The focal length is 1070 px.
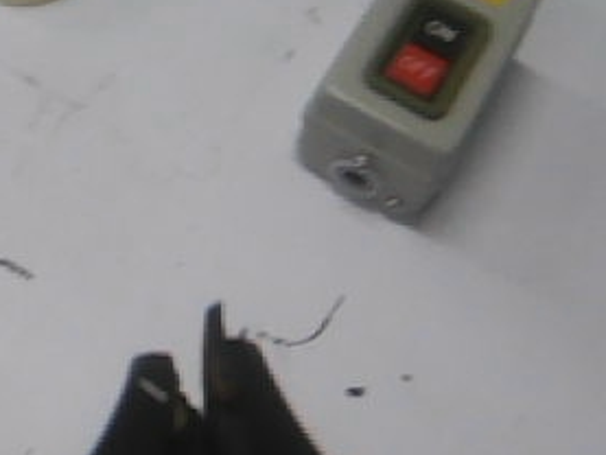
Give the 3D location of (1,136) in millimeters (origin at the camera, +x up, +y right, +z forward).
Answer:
(34, -116, 403)

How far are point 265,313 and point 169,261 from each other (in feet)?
0.131

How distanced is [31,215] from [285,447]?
316 mm

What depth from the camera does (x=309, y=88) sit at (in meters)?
0.445

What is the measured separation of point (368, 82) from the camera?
1.265 ft

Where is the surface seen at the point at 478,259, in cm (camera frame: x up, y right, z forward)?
(-1.2, 6.6, 42.4)

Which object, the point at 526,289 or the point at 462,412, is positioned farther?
the point at 526,289

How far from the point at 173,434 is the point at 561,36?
42.3cm

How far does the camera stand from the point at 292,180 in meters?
0.422

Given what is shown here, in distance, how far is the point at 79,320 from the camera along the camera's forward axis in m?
0.377

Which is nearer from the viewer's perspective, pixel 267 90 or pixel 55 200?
pixel 55 200

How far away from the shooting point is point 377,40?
1.301ft

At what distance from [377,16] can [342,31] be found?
59 millimetres

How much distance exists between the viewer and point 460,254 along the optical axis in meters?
0.423

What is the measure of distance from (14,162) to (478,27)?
0.594 feet

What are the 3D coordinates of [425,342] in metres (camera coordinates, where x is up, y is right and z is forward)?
(-0.041, 0.044, 0.403)

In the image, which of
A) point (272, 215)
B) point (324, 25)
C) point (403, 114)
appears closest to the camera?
point (403, 114)

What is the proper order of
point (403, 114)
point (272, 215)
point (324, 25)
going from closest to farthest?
point (403, 114) → point (272, 215) → point (324, 25)

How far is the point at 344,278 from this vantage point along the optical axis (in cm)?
40.7

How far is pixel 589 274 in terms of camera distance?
43.1 cm

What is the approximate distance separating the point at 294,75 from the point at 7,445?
0.619ft

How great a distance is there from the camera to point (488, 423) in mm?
394

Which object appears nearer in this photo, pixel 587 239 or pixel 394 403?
pixel 394 403
